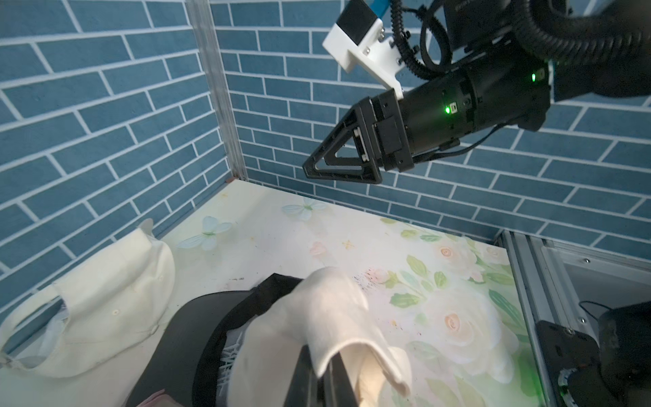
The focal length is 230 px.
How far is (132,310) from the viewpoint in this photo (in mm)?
322

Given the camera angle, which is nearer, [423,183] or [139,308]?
[139,308]

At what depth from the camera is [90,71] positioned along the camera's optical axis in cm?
36.8

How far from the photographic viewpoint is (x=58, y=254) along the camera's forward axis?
1.261 feet

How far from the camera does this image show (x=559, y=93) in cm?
16.6

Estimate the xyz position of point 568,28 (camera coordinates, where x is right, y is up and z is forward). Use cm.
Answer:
(14.7, 10.4, 13.4)

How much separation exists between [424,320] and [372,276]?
106mm

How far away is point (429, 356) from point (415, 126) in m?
0.308

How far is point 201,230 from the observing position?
0.518m

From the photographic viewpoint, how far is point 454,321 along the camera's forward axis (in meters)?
0.375

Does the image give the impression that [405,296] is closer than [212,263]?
Yes

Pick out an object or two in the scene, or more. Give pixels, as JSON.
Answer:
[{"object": "grey-black cap", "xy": [197, 324]}]

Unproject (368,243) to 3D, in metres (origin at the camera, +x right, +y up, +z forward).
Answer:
(0.111, -0.053, 0.498)

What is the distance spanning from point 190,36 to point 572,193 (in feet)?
2.756

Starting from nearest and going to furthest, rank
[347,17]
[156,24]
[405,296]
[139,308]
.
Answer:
[347,17]
[139,308]
[405,296]
[156,24]

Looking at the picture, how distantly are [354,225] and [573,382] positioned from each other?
39.0cm

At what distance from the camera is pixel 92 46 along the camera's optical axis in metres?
0.363

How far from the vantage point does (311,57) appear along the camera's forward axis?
47.5 centimetres
